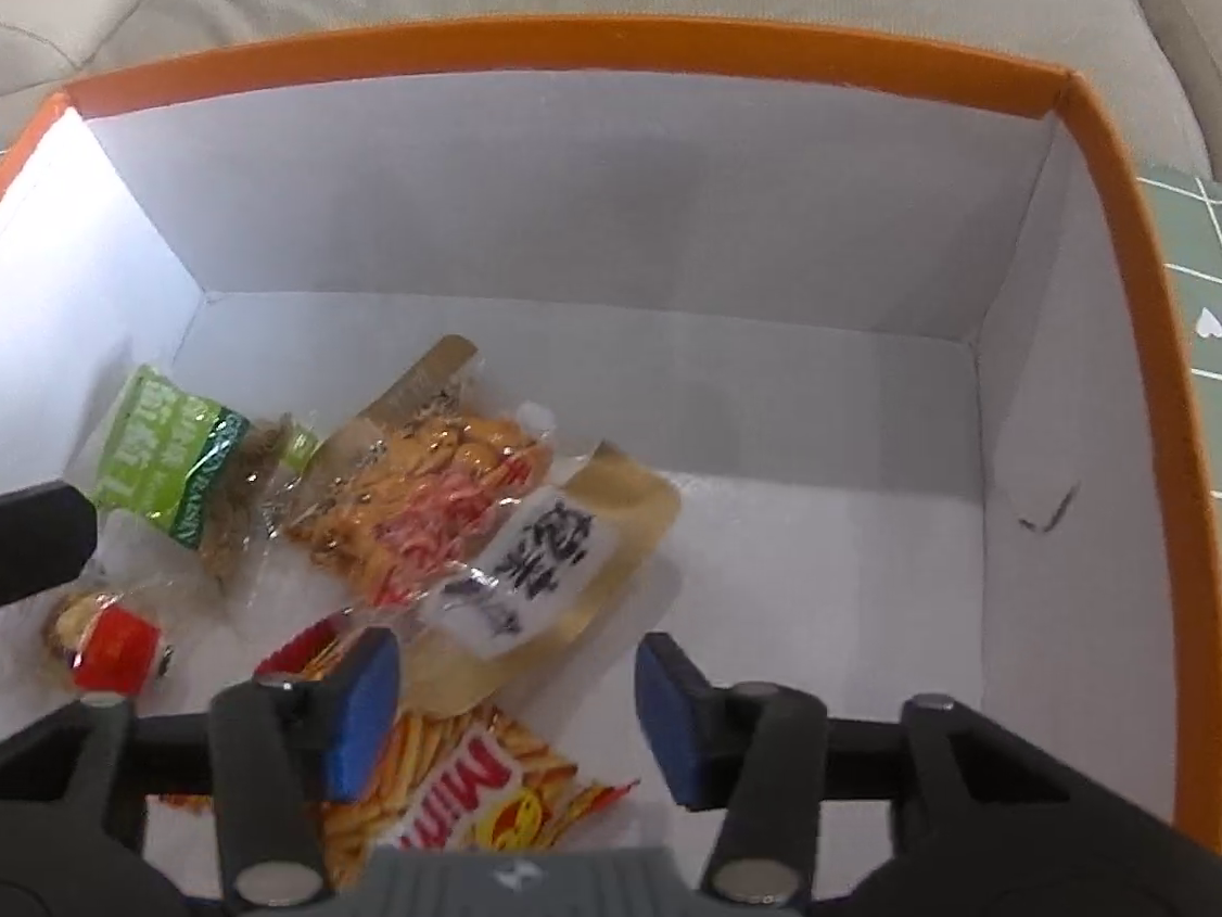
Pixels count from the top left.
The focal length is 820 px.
(1) In Hebrew reading order, which of the green packet at 185,462 or the white label at 552,546 would be read first?
Solution: the white label
(2) Which of the green packet at 185,462 or the white label at 552,546 would come nearer the other if slid rightward in the camera's view?
Solution: the green packet
